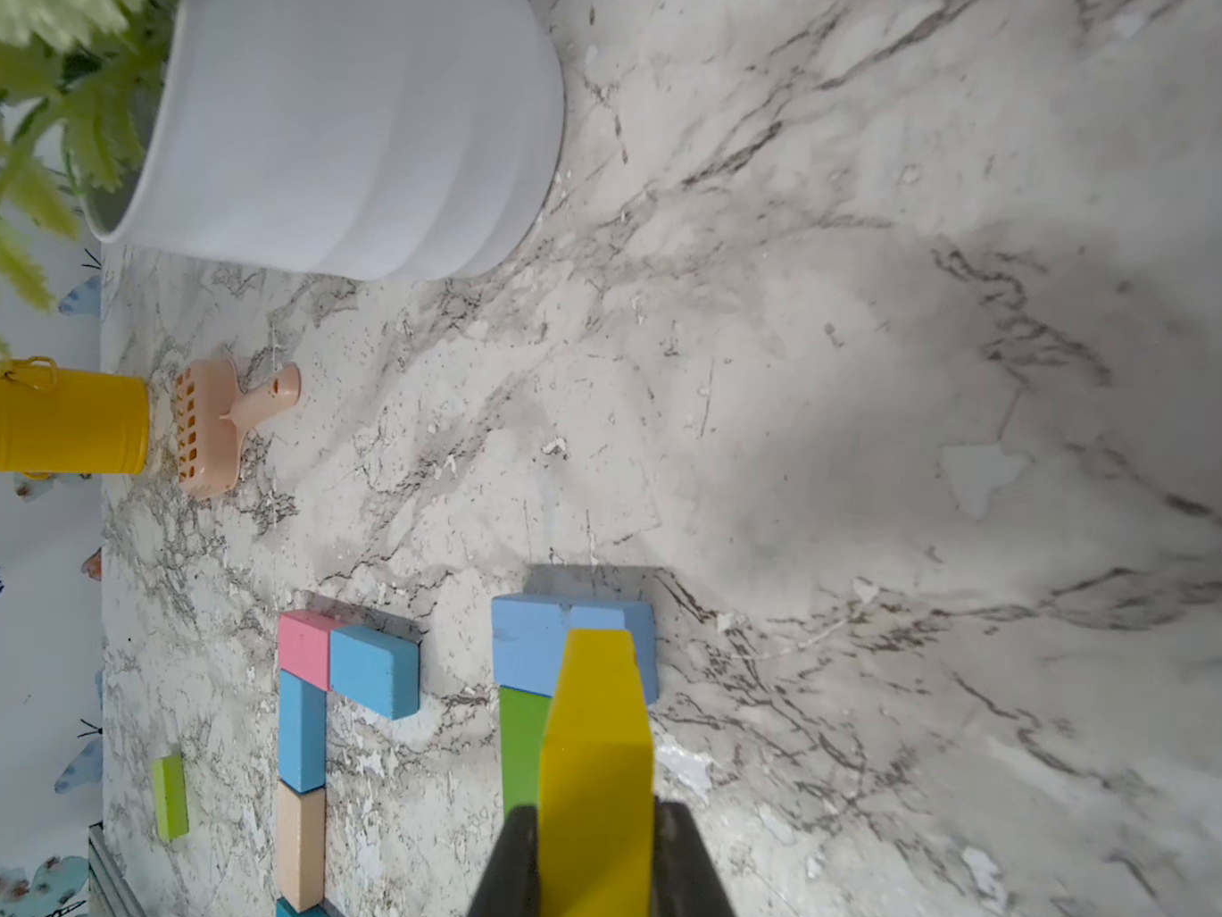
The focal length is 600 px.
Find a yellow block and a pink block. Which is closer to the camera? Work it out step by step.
Yellow block: pixel (597, 753), depth ≈ 8.3 cm
Pink block: pixel (305, 629), depth ≈ 31.1 cm
Compare the depths: 8.3 < 31.1
Closer: yellow block
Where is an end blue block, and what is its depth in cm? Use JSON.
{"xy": [300, 696], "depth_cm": 32.1}
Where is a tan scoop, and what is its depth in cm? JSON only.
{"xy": [216, 413], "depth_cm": 40.5}
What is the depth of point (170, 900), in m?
0.532
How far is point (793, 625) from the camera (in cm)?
15.5
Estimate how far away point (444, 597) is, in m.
0.257
